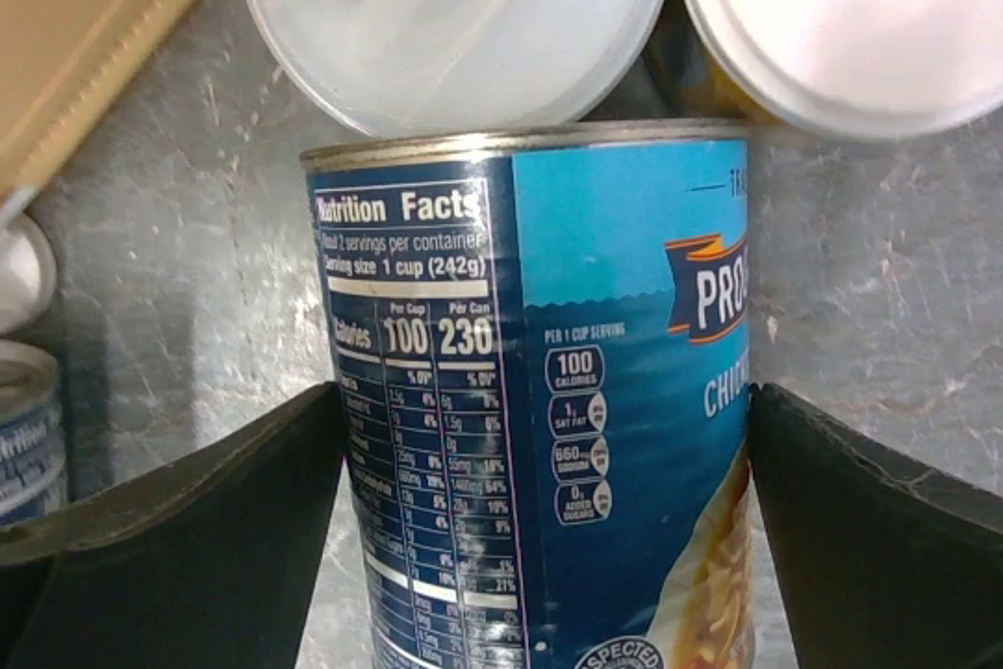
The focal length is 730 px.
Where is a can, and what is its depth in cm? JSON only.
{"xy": [534, 288], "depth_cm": 10.4}
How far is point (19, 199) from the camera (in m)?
0.173
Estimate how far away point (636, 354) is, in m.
0.110
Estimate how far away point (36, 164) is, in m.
0.169
